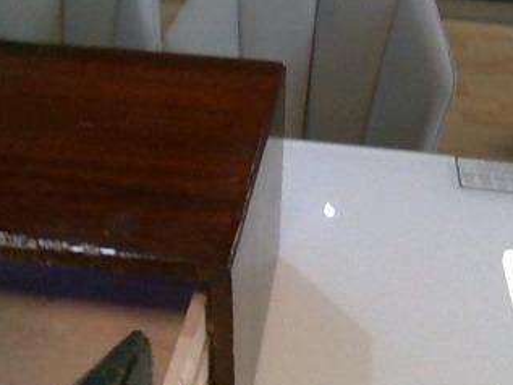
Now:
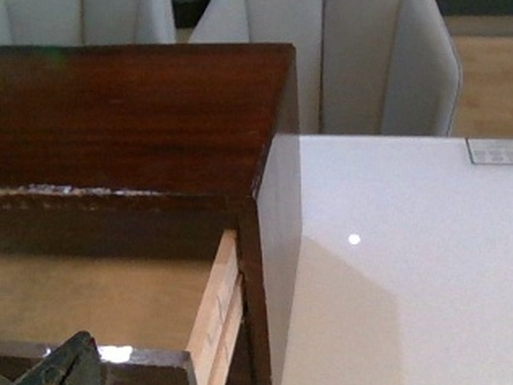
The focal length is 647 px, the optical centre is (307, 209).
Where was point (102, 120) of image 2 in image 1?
[69, 148]
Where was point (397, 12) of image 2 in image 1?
[394, 9]
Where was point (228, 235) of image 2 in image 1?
[199, 299]
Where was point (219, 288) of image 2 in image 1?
[183, 368]
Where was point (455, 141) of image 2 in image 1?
[444, 159]
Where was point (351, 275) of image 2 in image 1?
[327, 306]
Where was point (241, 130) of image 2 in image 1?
[221, 175]
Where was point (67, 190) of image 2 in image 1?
[21, 240]
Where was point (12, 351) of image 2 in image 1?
out of view
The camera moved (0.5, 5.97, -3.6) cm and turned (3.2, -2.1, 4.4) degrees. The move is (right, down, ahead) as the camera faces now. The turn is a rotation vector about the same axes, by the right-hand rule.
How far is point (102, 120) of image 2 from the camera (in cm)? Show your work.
Match in image 1: (69, 148)
Lens distortion: small
With the camera's turn undone = (69, 148) rotated by (-3.2, 2.1, -4.4) degrees = (94, 202)
Parallax in y = 202 − 120 = 82 px
Pixels from centre = 202 − 209 = -7 px
Depth = (focal length × move down − pixels from centre × move ahead) / parallax = (647 × 5.97 − (-7) × (-3.6)) / 82 = (3862.59 − 25.2) / 82 = 3837.39 / 82 = 46.8 cm
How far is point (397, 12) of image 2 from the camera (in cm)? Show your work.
Match in image 1: (394, 9)
Lens distortion: small
With the camera's turn undone = (394, 9) rotated by (-3.2, 2.1, -4.4) degrees = (403, 40)
Parallax in y = 40 − 12 = 28 px
Pixels from centre = 40 − 209 = -169 px
Depth = (focal length × move down − pixels from centre × move ahead) / parallax = (647 × 5.97 − (-169) × (-3.6)) / 28 = (3862.59 − 608.4) / 28 = 3254.19 / 28 = 116.2 cm
